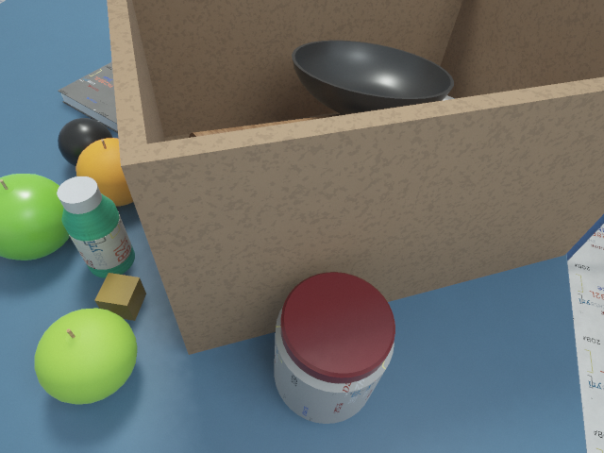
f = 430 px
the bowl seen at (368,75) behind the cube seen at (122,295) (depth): 100 mm
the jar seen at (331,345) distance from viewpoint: 275 mm
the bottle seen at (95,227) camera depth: 357 mm
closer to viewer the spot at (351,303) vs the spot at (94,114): the spot at (351,303)
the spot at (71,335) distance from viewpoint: 300 mm
